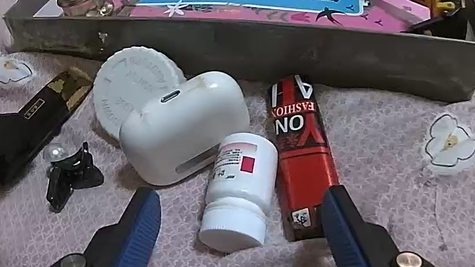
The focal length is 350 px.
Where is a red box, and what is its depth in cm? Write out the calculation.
Location: (304, 155)
Endpoints: (278, 161), (331, 153)
Size in pixels = sqrt((331 - 278)**2 + (161 - 153)**2) = 54 px
Actual size ~ 2.3 cm
Distance from the camera = focal length * actual size / size in pixels = 350 * 2.3 / 54 = 14.9 cm
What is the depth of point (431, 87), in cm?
15.6
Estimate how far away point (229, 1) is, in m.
0.227
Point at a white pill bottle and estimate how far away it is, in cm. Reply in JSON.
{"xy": [239, 189], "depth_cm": 13.1}
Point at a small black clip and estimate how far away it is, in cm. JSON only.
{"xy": [73, 169], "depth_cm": 15.1}
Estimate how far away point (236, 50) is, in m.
0.171
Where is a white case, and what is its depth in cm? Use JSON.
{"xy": [185, 132], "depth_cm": 14.4}
